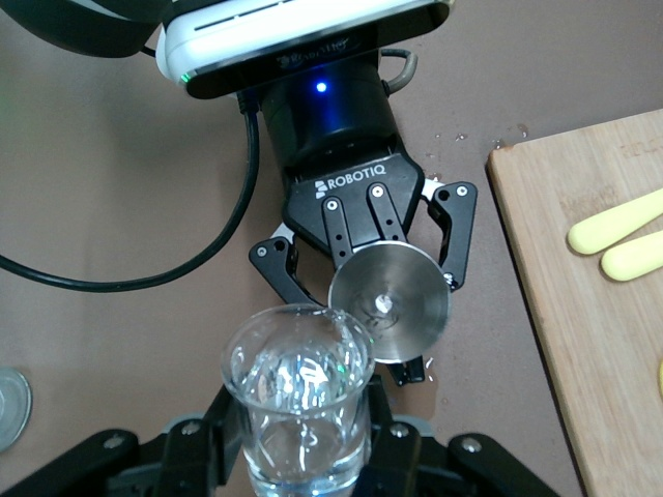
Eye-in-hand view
Work out how far pixel (388, 227) is from the camera's viewpoint. (Unit: m) Return JSON.
Answer: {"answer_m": 0.181}
How far off is pixel (234, 370) from whoever took this picture in m? Return JSON.
Answer: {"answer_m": 0.145}
Which one is closer to the lens, pixel (243, 351) or pixel (507, 320), in this image? Return JSON.
Answer: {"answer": "pixel (243, 351)"}
Guess how far pixel (370, 388) is from the lens. (Unit: m) Return JSON.
Answer: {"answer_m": 0.142}
